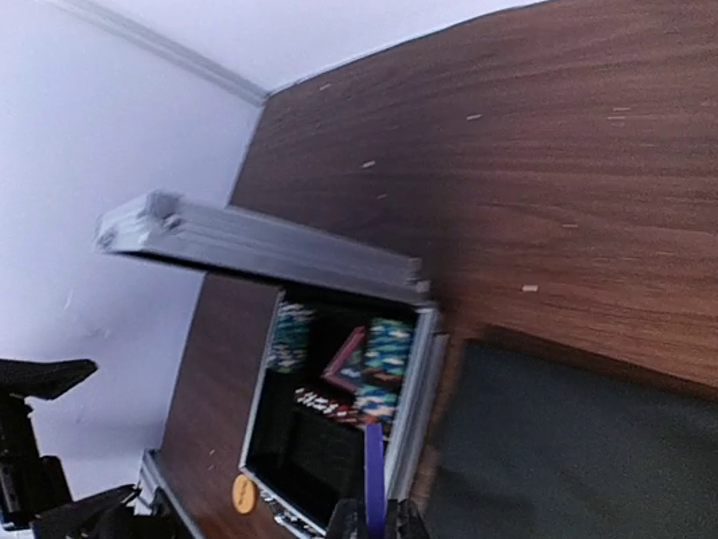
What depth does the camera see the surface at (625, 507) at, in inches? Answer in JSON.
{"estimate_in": 8}
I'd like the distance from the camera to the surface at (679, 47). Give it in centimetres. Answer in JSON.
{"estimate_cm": 26}
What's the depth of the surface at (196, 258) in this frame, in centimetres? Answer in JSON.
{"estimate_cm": 22}
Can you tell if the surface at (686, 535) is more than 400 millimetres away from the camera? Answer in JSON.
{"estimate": false}
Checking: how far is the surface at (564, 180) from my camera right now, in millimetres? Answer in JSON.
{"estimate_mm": 312}
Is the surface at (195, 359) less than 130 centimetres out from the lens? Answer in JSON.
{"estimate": true}
